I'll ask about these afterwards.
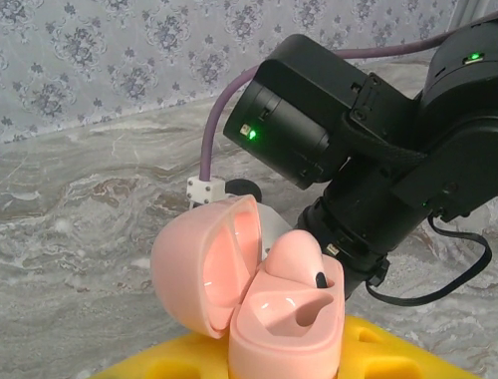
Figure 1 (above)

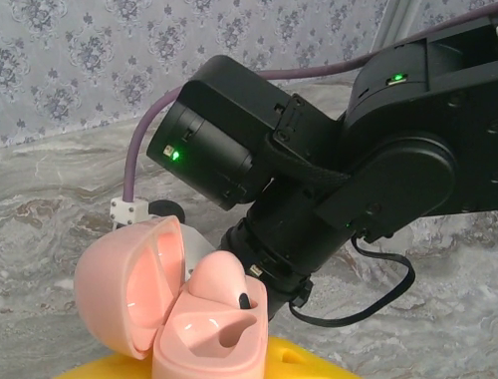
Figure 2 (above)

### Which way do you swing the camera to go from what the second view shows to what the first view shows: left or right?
left

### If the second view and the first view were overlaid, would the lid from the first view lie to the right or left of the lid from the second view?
right

